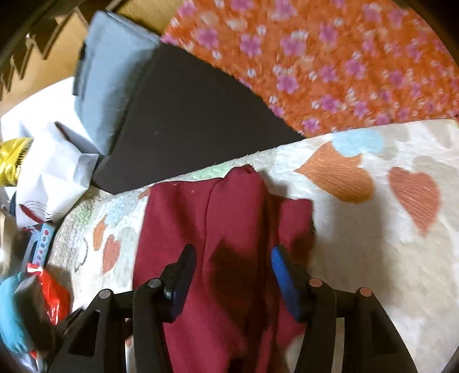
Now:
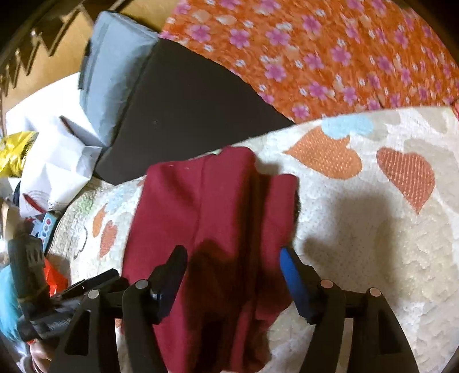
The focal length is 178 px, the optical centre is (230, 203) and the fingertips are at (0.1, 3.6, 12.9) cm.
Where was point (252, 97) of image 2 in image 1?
[262, 109]
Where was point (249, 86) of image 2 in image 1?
[259, 98]
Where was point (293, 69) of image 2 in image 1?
[306, 80]
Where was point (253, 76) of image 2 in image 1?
[263, 87]
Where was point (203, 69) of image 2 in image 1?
[209, 78]
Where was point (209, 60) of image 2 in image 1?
[216, 69]
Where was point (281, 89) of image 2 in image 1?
[292, 101]
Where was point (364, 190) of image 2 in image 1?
[375, 214]
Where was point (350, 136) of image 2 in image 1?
[361, 154]
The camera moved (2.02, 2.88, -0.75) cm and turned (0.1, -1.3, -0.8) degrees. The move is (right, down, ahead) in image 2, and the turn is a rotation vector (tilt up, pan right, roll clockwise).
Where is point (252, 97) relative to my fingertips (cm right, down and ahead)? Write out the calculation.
In image 1: (262, 109)
Lens distortion: noticeable, but triangulation still works here
With the camera's turn undone = (262, 109) rotated by (-0.1, 1.3, 0.8) degrees = (267, 109)
Shift in x = 267 - 252 = 15 px
Pixels from centre = 267 - 230 = 37 px
Depth = (focal length * move right - pixels from centre * move ahead) / shift = (178 * 2.02 - 37 * (-0.75)) / 15 = (359.56 - (-27.75)) / 15 = 387.31 / 15 = 25.8 cm
Right of the camera ~ 3.8 cm
Down from the camera ~ -17.8 cm
From the fingertips = (right, down, depth) - fingertips = (3.8, -17.8, 25.8) - (0.1, 3.6, 12.9) = (3.7, -21.4, 12.9) cm
If I closed now, would that point be between the fingertips? no
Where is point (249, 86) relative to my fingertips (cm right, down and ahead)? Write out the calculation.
In image 1: (259, 98)
Lens distortion: noticeable, but triangulation still works here
With the camera's turn undone = (259, 98) rotated by (-0.1, 1.3, 0.8) degrees = (265, 98)
Shift in x = 265 - 249 = 16 px
Pixels from centre = 265 - 230 = 35 px
Depth = (focal length * move right - pixels from centre * move ahead) / shift = (178 * 2.02 - 35 * (-0.75)) / 16 = (359.56 - (-26.25)) / 16 = 385.81 / 16 = 24.1 cm
Right of the camera ~ 3.1 cm
Down from the camera ~ -18.8 cm
From the fingertips = (right, down, depth) - fingertips = (3.1, -18.8, 24.1) - (0.1, 3.6, 12.9) = (3.0, -22.4, 11.2) cm
If I closed now, would that point be between the fingertips? no
